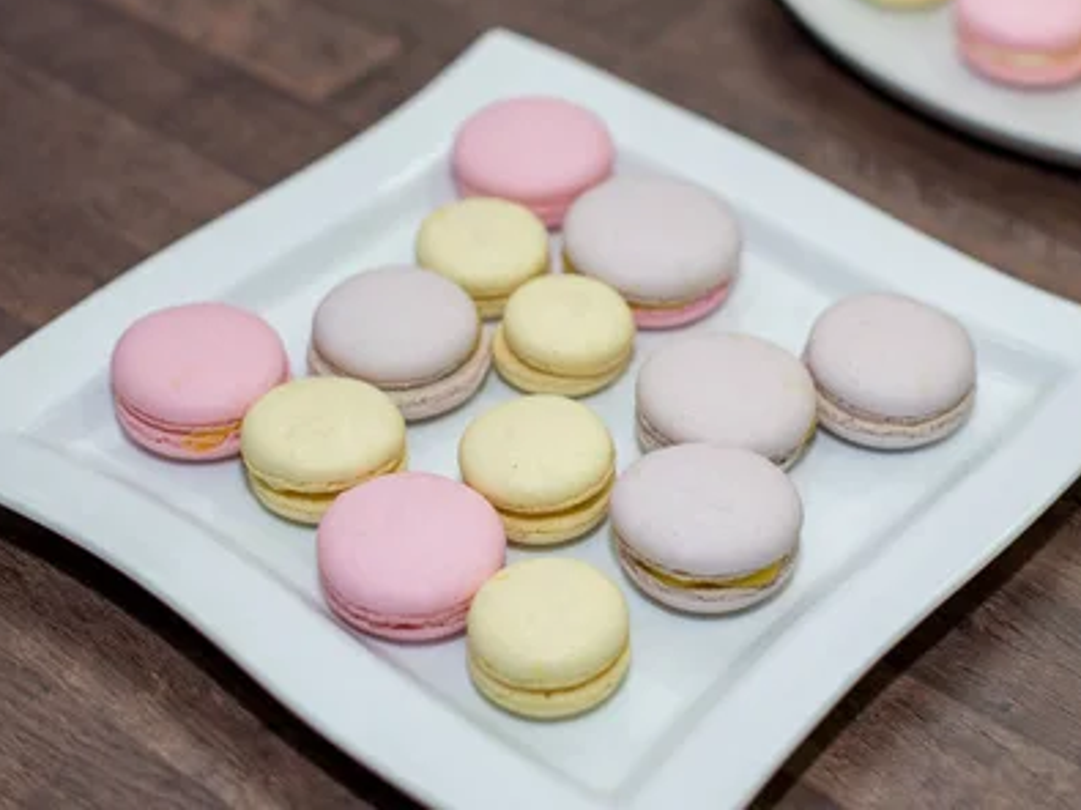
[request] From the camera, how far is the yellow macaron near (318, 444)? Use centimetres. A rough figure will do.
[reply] 76
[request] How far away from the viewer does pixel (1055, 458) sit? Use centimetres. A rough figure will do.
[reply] 78
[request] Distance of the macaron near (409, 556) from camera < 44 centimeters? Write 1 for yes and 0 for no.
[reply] 0
